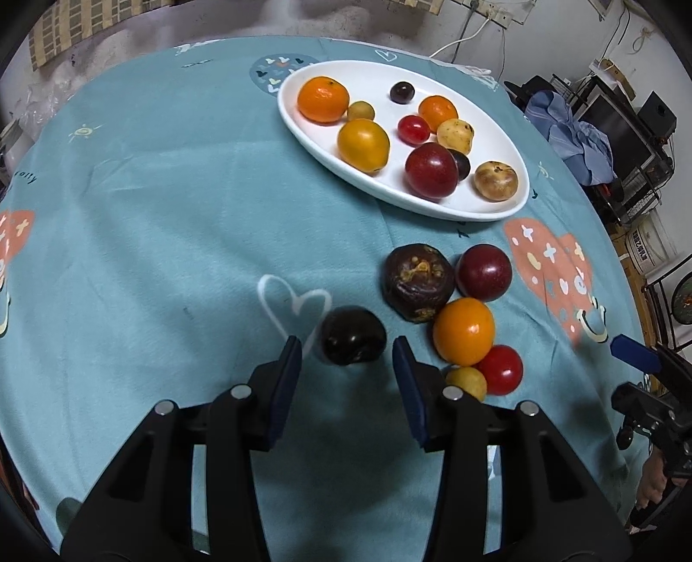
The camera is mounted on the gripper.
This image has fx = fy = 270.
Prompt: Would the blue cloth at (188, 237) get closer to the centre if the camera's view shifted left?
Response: Yes.

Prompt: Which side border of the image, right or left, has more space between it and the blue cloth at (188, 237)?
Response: Right.

